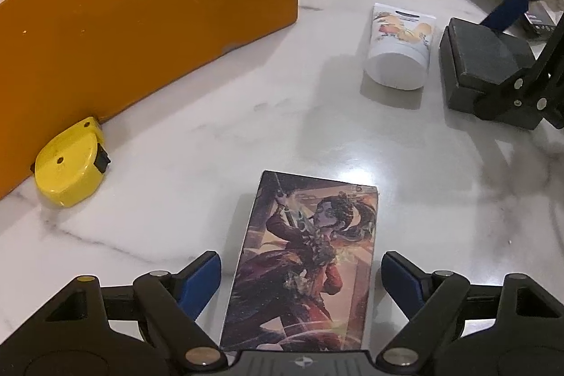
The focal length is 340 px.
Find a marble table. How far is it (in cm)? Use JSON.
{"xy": [212, 128], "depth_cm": 20.6}
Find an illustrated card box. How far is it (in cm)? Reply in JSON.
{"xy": [303, 263], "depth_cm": 13.9}
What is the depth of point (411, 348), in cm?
6.3
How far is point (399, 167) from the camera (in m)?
0.191
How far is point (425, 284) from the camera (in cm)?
10.1
